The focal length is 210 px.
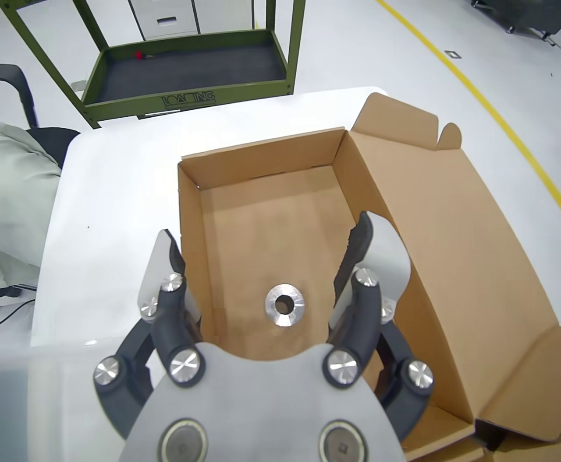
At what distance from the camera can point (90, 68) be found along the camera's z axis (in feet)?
4.590

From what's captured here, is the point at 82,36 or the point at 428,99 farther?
the point at 82,36

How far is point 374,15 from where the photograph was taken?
170.2cm

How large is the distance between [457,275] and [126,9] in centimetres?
308.6

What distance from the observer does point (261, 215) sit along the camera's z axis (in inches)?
11.37

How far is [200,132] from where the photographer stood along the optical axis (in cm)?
35.2

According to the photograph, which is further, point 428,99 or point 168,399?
point 428,99

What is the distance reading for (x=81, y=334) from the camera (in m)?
0.237

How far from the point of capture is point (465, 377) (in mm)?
155

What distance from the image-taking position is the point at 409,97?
4.099ft

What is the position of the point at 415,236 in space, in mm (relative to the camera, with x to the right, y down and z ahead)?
(143, 14, 208)

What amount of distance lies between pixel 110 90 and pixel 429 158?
952mm

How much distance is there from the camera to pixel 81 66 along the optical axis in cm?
141.0

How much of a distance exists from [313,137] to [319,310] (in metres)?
0.210

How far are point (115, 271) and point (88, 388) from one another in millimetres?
134

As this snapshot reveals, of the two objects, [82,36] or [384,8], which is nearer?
[82,36]

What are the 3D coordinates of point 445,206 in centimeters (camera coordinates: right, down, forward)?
(22.0, -2.1, 25.9)
